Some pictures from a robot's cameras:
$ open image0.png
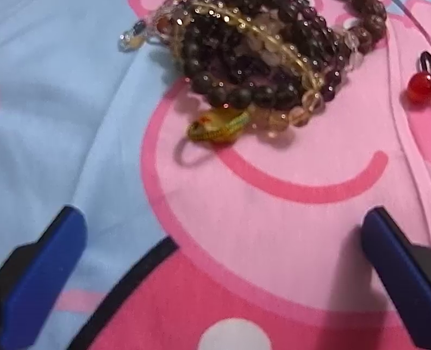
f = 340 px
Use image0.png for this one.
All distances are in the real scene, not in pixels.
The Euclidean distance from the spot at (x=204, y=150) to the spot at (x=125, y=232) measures 4.3 centimetres.
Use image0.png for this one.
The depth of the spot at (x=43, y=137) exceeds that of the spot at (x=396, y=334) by 3.8 centimetres.
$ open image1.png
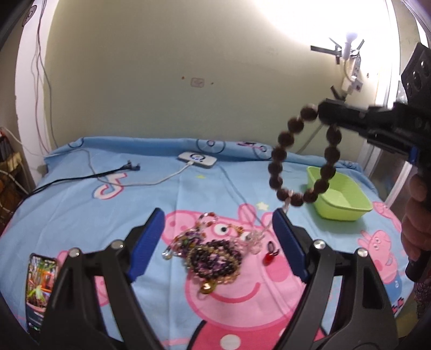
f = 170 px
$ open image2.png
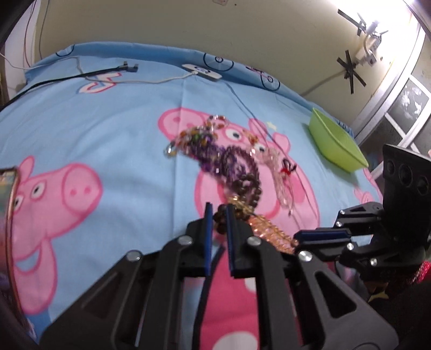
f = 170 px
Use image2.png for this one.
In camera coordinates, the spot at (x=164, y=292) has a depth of 4.5 centimetres.
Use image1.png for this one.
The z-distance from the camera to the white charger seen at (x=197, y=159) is 43.4 centimetres.
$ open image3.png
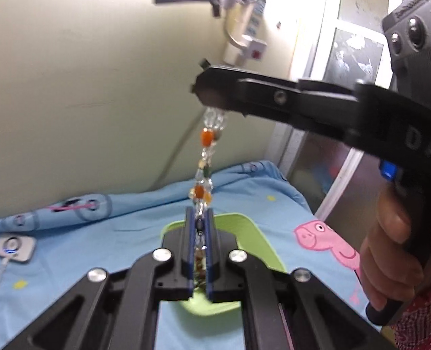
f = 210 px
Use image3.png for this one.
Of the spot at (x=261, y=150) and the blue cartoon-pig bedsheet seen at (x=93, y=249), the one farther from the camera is the spot at (x=261, y=150).
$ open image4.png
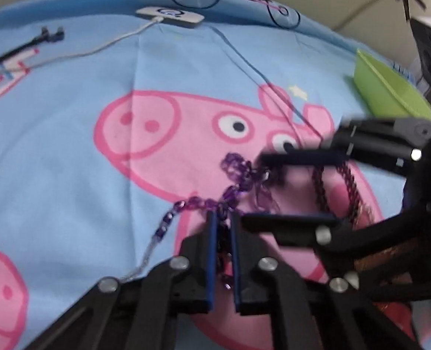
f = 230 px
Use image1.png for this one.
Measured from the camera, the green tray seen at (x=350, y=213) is 26.8 centimetres away.
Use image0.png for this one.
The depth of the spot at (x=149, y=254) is 11.0 centimetres.
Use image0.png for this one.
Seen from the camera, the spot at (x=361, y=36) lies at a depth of 14.8 centimetres.
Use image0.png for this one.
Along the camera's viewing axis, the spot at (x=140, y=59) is 15.2 centimetres out.
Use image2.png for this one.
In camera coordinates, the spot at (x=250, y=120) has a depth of 27.7 centimetres.
